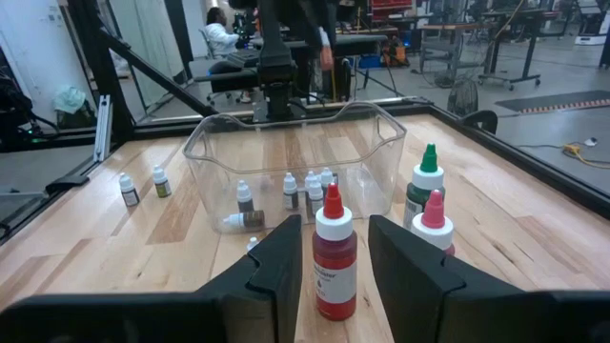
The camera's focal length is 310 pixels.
Question: Please report the left/right offset of the cap located at (244, 194) from the gripper. A rough figure will do.
Answer: Left 0.08 meters.

Question: I'd like to know the vertical offset, gripper frame, from my fingers' line to the red bottle located at (335, 238). A rough figure will do.
Answer: Down 0.07 meters.

Question: Exercise: find the lateral displacement from the fingertips to the red bottle located at (335, 238). A rough figure will do.
Answer: Right 0.01 meters.

Question: From where this photo was taken, how far away is the cap located at (244, 194)? A rough figure will do.
Answer: 0.33 meters.

